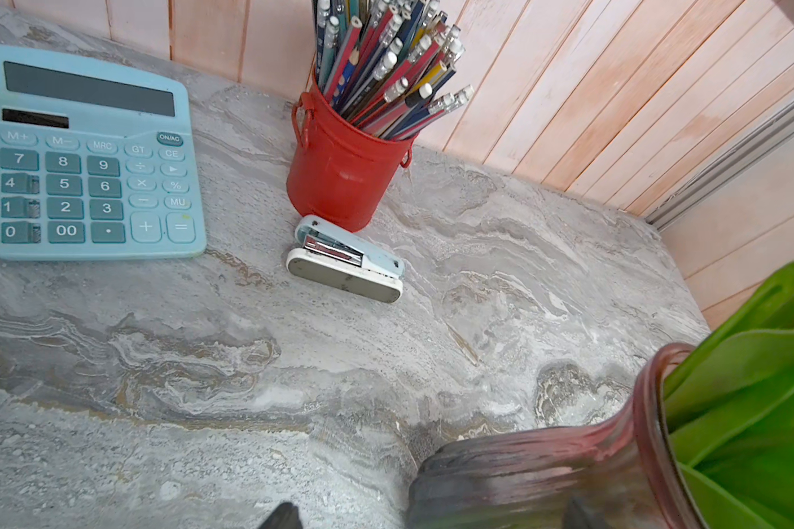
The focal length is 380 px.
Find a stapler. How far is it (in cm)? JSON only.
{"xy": [335, 259], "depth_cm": 32.5}
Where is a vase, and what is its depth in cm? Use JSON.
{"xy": [493, 490], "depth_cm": 21.6}
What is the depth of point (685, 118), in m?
0.61
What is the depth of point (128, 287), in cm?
26.3
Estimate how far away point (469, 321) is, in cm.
40.6
